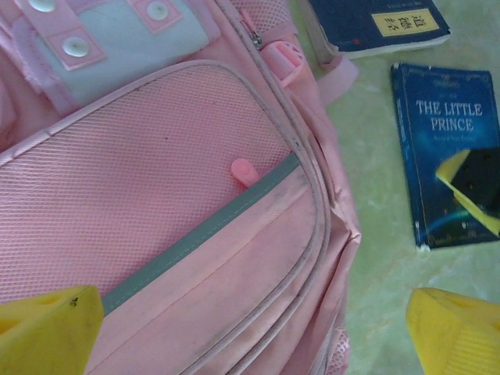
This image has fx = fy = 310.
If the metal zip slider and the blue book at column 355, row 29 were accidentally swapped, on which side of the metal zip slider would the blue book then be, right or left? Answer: left
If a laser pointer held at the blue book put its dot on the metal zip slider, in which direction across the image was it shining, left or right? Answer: left
